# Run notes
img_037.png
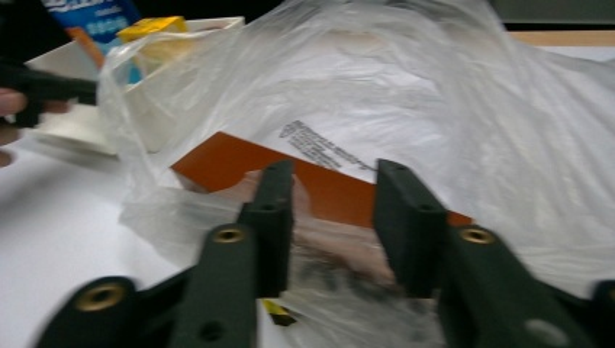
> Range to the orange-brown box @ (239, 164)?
20.3 centimetres
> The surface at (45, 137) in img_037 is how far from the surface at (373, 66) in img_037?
42.2 centimetres
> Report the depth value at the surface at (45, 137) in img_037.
40.8 centimetres
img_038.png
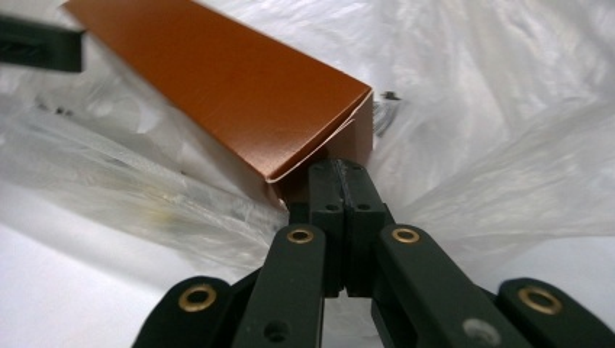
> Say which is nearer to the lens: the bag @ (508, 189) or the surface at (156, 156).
The bag @ (508, 189)
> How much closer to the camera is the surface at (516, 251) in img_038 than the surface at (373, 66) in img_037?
17.6 centimetres
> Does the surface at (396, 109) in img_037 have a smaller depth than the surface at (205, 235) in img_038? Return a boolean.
False
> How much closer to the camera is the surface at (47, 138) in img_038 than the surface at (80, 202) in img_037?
10.5 centimetres
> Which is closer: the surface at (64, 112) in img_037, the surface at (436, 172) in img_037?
The surface at (436, 172) in img_037
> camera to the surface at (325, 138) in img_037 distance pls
29.6 centimetres
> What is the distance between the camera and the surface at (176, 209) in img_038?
16.5 centimetres
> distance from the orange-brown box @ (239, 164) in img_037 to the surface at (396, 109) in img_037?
17.7 centimetres
